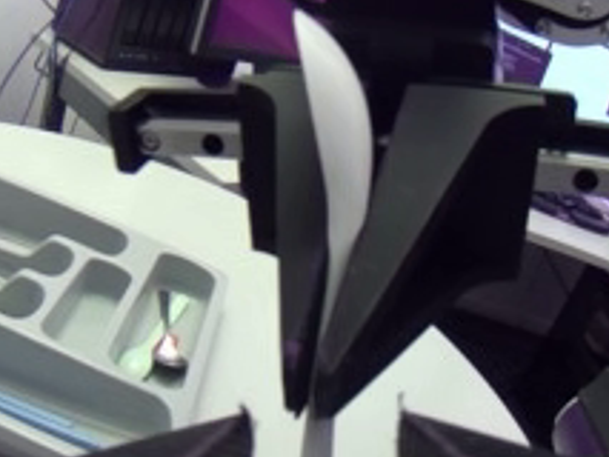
### Tell me the distance from the camera to the point at x=64, y=232. Use metres. Leave out the unit.
0.57

### Farther one, the point at x=533, y=404 or the point at x=501, y=341?
point at x=501, y=341

### which one closer to camera, the point at x=235, y=407 or the point at x=547, y=224?
point at x=235, y=407

### Tell me the depth offset from the point at x=527, y=98 to the point at x=58, y=49. Use metres. Leave out the unit.
1.13

### How far is the point at x=64, y=232 located from the point at x=501, y=341 (metres)? Leave out the unit.
2.10

### What distance is there between the point at x=235, y=407 and the point at x=58, y=49 (metres)? Leave out the unit.
1.05

